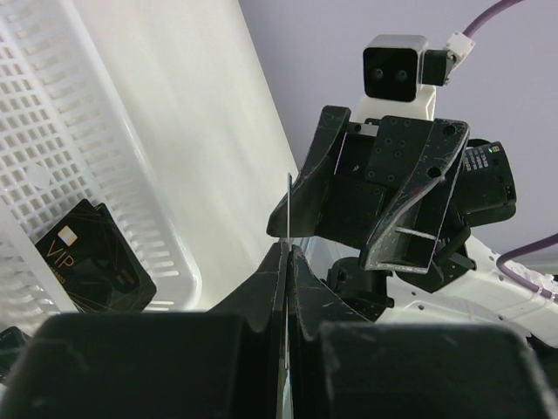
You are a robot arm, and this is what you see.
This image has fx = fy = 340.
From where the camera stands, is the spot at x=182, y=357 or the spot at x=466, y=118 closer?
The spot at x=182, y=357.

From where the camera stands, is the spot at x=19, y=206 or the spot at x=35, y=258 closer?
The spot at x=35, y=258.

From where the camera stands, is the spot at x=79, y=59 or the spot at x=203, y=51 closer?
The spot at x=79, y=59.

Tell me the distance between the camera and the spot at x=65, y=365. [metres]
0.031 m.

